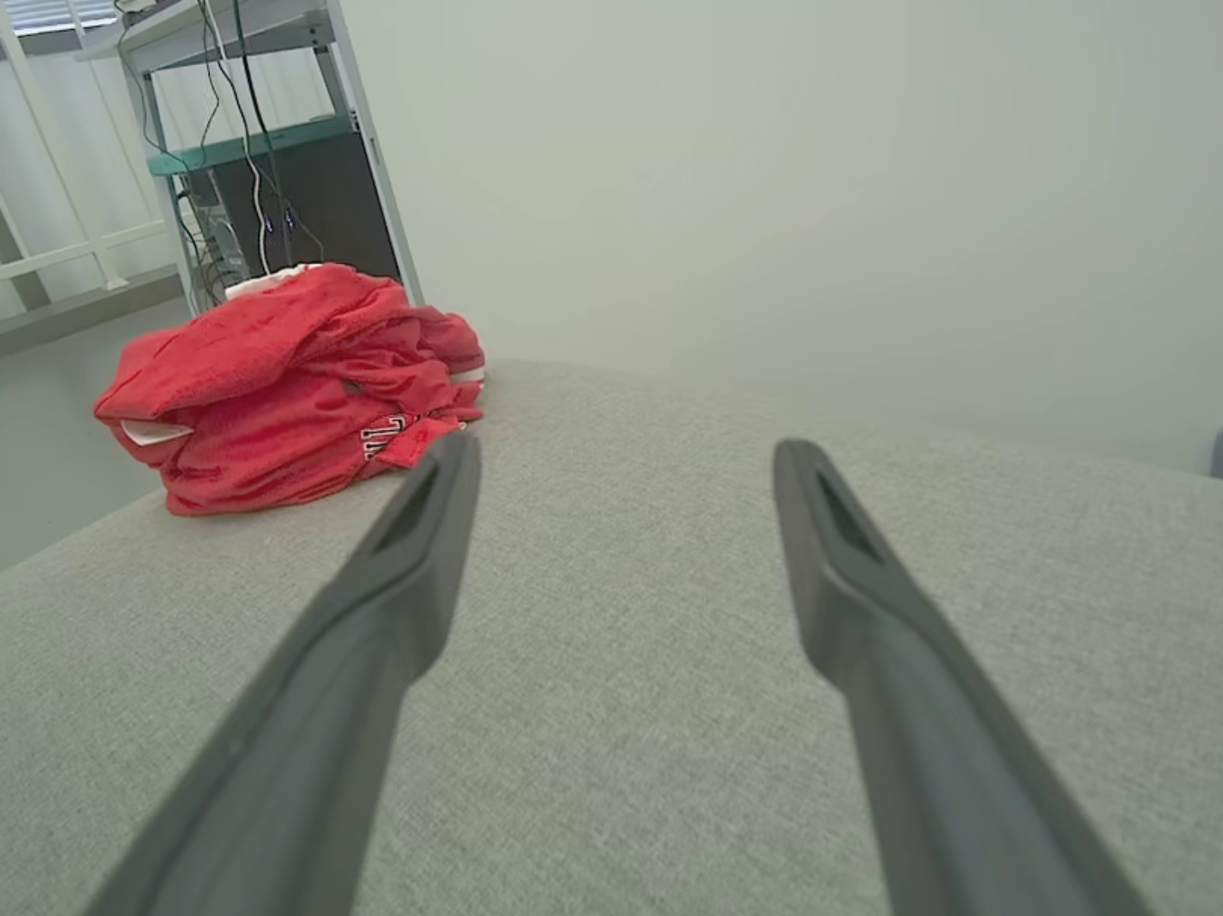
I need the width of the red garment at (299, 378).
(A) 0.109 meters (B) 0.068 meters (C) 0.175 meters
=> A
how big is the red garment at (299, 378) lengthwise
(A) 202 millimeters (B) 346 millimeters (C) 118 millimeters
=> A
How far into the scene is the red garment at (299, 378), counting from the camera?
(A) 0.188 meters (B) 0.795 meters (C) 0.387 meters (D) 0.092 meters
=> C
